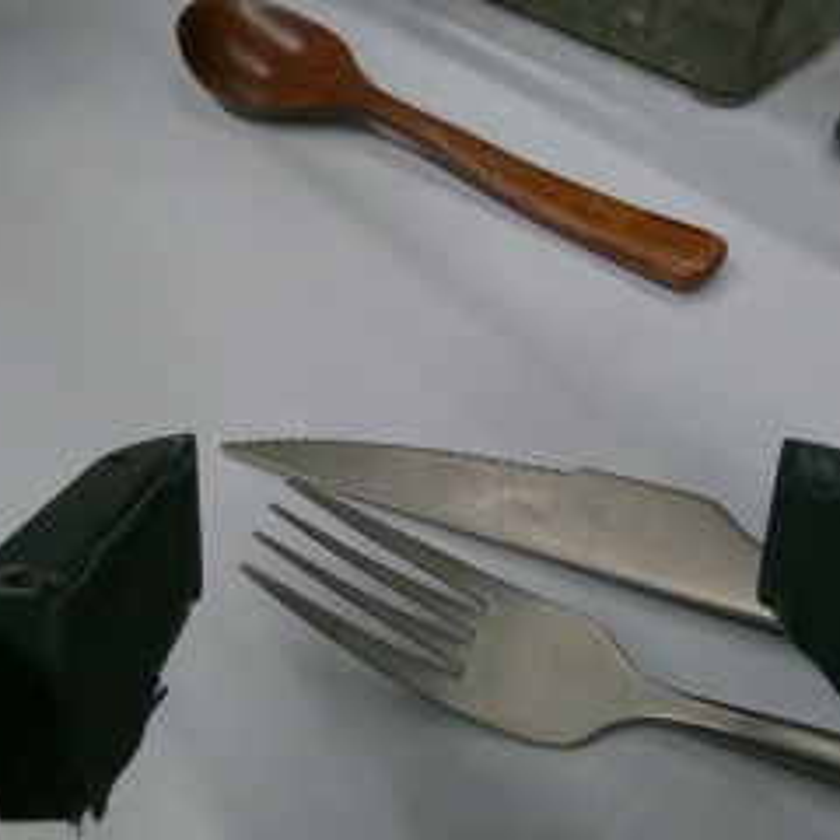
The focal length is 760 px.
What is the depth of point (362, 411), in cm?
15.9
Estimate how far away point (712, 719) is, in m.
0.114
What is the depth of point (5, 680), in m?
0.061
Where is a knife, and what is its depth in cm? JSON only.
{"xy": [638, 533], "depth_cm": 13.4}
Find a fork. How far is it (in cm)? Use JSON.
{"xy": [533, 673], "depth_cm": 12.2}
